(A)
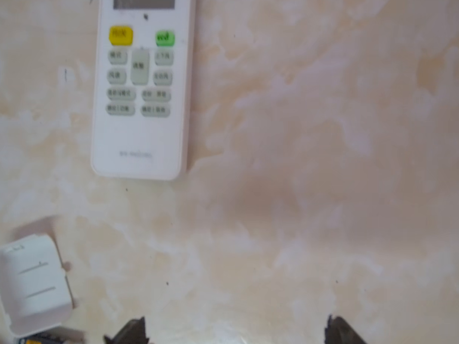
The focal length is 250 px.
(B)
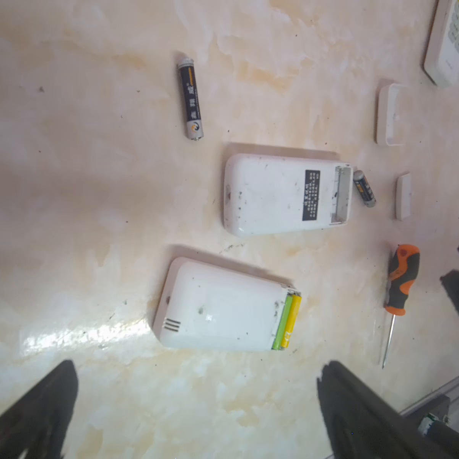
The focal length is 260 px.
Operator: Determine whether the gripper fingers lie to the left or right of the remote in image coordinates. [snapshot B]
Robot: Left.
